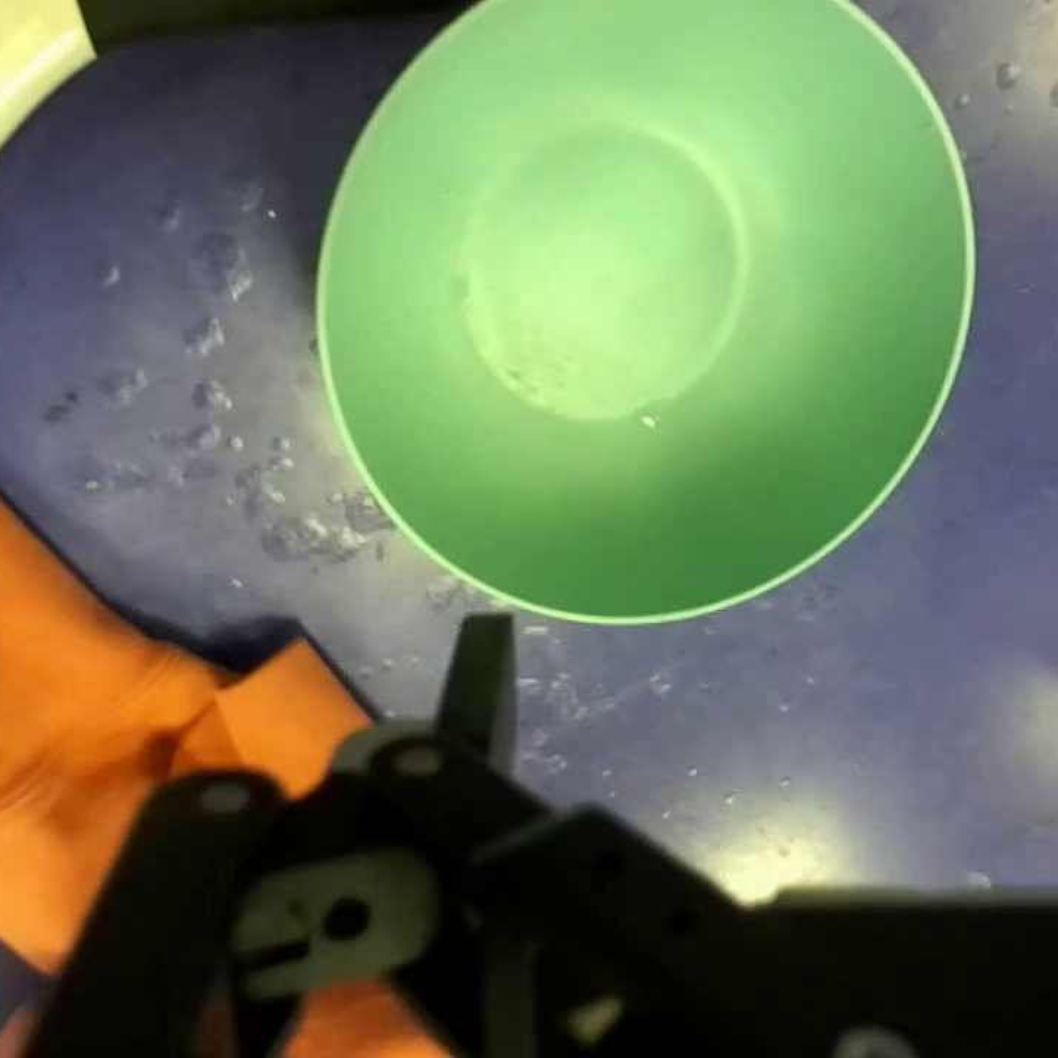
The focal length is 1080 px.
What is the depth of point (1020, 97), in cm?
34.1
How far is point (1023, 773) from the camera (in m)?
0.452
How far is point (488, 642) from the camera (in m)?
0.145
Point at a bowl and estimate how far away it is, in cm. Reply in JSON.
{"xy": [635, 296], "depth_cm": 33.0}
